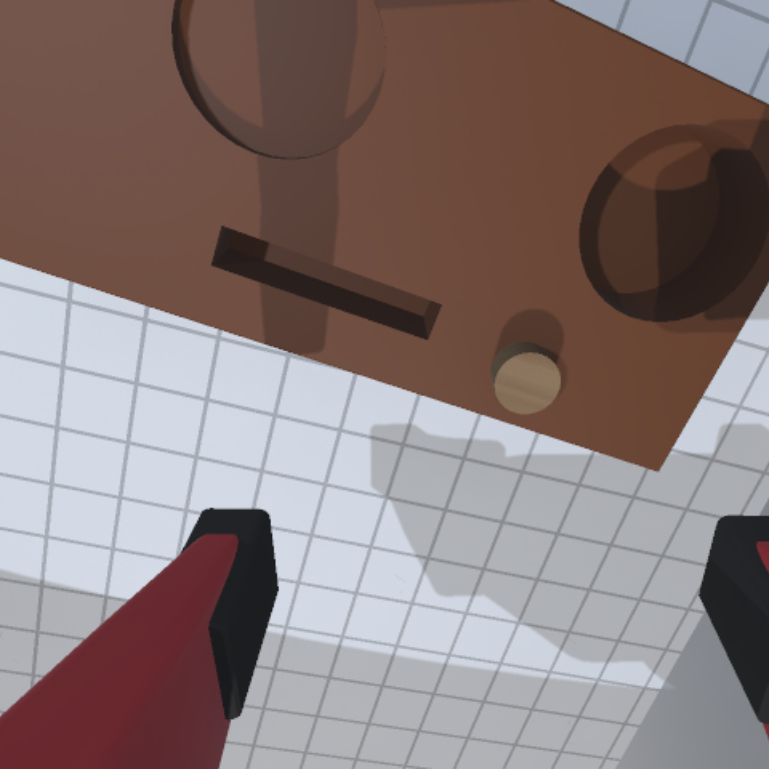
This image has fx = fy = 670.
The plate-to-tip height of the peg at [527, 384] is 0.6 centimetres.
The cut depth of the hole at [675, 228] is 2.1 centimetres.
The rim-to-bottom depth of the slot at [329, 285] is 1.5 centimetres.
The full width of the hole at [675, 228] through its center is 3.7 centimetres.
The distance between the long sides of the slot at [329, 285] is 0.8 centimetres.
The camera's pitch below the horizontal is 67 deg.
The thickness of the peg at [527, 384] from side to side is 1.3 centimetres.
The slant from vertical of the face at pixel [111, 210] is 90 deg.
